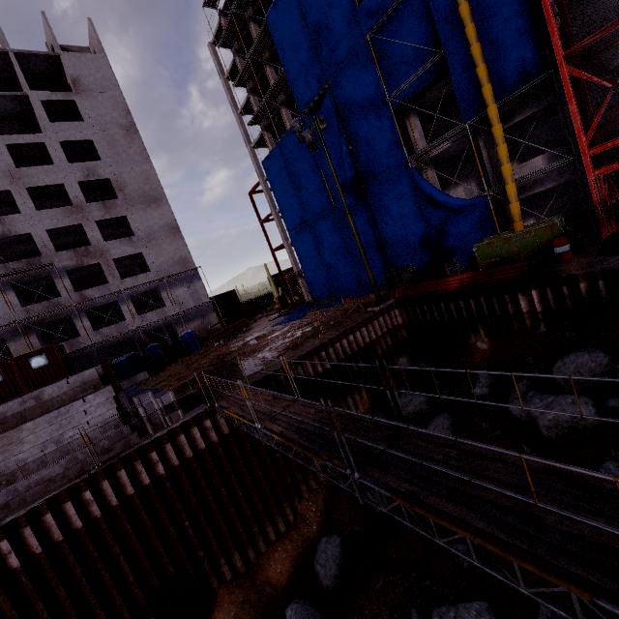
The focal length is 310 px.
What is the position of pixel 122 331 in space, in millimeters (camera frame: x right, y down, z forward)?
(-18745, 2180, 31000)

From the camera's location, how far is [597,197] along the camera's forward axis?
42.6 feet

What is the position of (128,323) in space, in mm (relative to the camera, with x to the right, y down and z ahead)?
(-18365, 1420, 31344)

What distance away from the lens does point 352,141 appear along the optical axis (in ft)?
76.4

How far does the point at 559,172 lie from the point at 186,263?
3307 cm

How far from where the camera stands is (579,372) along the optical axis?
9469 mm

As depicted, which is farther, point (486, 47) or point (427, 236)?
point (427, 236)

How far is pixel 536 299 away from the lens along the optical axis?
12234 mm

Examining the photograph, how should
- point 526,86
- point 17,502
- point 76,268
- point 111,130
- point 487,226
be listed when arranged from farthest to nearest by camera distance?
point 111,130, point 76,268, point 487,226, point 526,86, point 17,502

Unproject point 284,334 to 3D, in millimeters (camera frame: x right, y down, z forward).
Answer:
(-1736, 1736, 21781)

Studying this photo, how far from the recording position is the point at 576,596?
9.34ft

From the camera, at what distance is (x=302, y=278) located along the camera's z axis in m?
38.7

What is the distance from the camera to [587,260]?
12039 millimetres

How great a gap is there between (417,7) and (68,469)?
27057 mm

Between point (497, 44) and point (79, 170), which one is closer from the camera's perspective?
point (497, 44)

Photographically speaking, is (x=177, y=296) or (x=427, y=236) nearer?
(x=427, y=236)

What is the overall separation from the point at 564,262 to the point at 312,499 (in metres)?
14.8

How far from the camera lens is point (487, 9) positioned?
14.8 meters

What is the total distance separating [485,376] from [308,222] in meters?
22.4

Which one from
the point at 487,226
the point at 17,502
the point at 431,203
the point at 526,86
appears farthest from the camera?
the point at 431,203

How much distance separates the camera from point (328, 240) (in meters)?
29.3

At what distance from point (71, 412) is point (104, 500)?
120 inches

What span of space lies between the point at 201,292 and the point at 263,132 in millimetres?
18872
